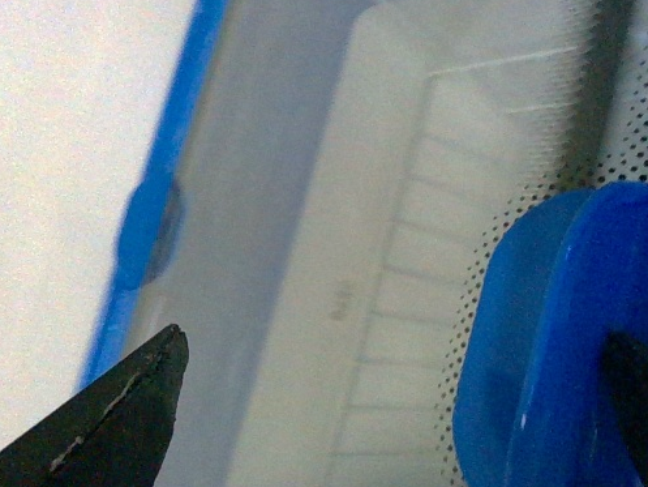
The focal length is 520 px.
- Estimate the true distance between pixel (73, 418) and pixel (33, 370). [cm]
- 32.8 cm
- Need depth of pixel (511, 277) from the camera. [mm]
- 88 mm
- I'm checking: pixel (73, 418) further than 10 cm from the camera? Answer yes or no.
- No
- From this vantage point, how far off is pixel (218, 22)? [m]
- 0.388 m
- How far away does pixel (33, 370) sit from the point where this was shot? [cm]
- 35.4 cm
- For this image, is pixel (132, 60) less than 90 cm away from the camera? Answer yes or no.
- Yes
